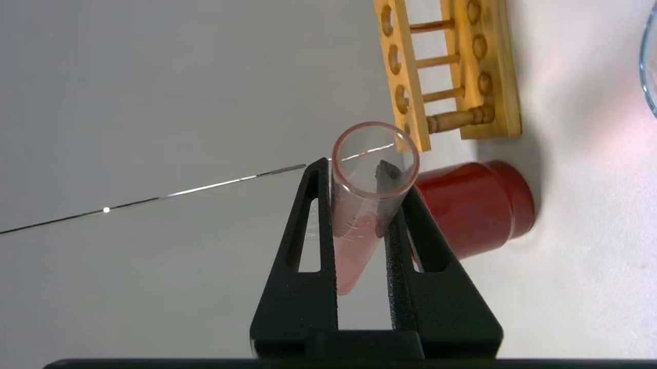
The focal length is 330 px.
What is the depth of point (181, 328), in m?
0.446
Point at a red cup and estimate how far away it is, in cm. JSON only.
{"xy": [475, 193], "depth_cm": 25.5}
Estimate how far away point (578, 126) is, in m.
0.211
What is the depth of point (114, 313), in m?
0.428
